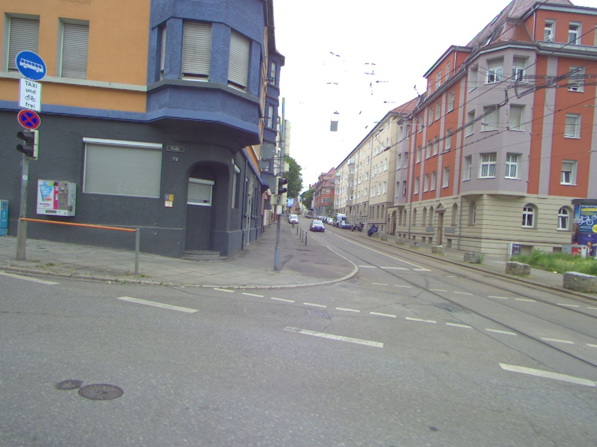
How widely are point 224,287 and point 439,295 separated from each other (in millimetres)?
5840

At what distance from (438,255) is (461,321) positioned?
56.7 feet

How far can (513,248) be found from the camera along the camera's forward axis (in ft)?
84.9

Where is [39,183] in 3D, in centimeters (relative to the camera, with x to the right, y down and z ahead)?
(-789, -116, 1160)

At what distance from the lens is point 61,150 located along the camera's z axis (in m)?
12.0

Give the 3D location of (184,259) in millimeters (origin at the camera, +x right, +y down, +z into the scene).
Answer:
(-3694, 1114, 12077)

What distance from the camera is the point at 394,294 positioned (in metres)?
9.55

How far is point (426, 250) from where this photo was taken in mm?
27072

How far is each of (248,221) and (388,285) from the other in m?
11.1

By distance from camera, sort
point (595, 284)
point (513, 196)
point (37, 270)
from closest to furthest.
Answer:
point (37, 270), point (595, 284), point (513, 196)

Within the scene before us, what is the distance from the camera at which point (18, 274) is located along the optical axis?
7.54 meters

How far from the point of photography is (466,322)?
6962 mm

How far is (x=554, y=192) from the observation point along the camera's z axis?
26227 millimetres

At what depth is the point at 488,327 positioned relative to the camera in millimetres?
6707

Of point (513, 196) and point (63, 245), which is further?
point (513, 196)

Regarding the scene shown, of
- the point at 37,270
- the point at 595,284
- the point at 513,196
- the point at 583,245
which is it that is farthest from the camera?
the point at 513,196

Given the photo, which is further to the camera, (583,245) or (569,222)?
(569,222)

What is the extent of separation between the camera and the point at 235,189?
16.0 meters

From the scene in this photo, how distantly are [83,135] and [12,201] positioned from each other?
295cm

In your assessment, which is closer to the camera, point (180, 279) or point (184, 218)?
point (180, 279)

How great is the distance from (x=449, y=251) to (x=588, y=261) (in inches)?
397

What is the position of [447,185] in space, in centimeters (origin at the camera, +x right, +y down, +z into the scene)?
(1369, -336, 3331)

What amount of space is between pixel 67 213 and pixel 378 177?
165 ft
